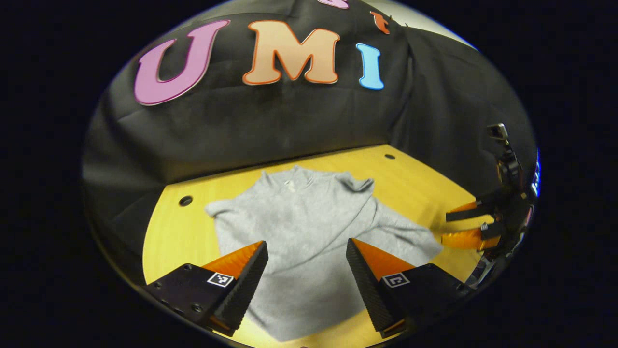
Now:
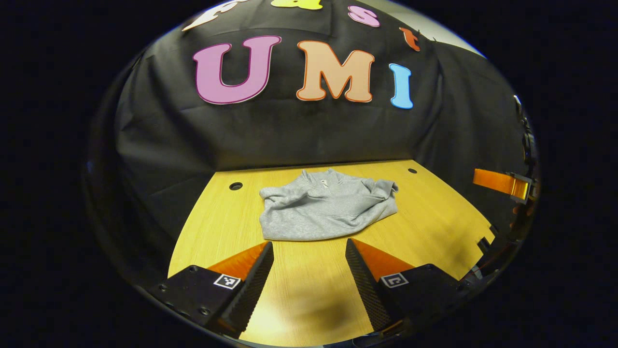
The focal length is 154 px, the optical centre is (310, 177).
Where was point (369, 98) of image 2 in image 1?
[334, 79]
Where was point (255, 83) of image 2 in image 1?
[192, 73]
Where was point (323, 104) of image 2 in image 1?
[279, 89]
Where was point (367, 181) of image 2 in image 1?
[343, 176]
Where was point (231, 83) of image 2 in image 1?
[167, 78]
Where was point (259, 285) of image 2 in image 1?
on the gripper
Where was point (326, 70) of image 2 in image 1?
[281, 49]
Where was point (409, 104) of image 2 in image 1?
[380, 85]
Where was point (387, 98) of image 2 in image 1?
[355, 79]
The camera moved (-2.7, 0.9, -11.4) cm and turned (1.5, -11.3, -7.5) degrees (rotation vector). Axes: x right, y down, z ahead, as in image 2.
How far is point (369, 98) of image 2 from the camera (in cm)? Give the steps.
In image 1: (334, 79)
Lens distortion: too large to triangulate
Depth by eye ≈ 51.6 cm
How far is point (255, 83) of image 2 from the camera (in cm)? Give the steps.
In image 1: (192, 73)
Lens distortion: too large to triangulate
Depth by eye ≈ 39.8 cm
